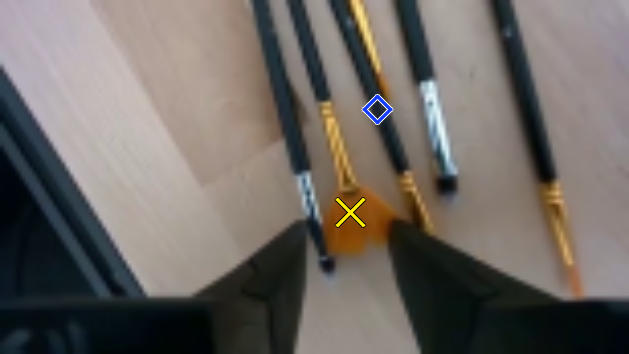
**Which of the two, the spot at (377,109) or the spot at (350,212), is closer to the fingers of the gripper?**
The spot at (350,212)

